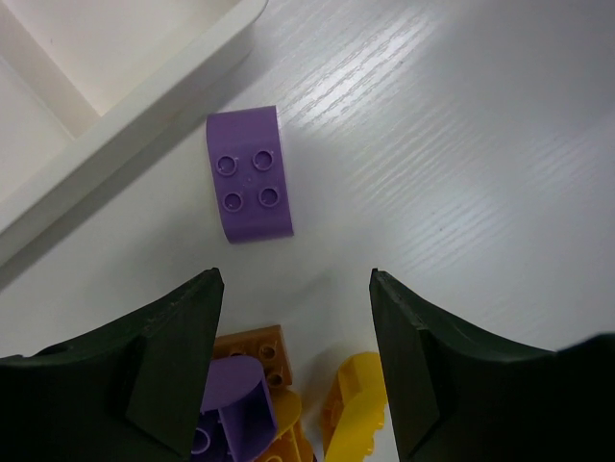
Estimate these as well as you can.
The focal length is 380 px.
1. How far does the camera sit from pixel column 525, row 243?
Roughly 19.7 cm from the viewpoint.
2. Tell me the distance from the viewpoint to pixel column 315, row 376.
Estimated at 20.8 cm.
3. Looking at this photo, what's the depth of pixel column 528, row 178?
Depth: 19.0 cm.
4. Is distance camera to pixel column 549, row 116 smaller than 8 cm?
No
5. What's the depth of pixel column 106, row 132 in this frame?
Looks like 12.1 cm.
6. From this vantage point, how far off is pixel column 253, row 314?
19.9 cm from the camera.
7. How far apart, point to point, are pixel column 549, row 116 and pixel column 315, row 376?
My estimate is 18.0 cm.
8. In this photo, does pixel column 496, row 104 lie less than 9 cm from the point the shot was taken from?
No
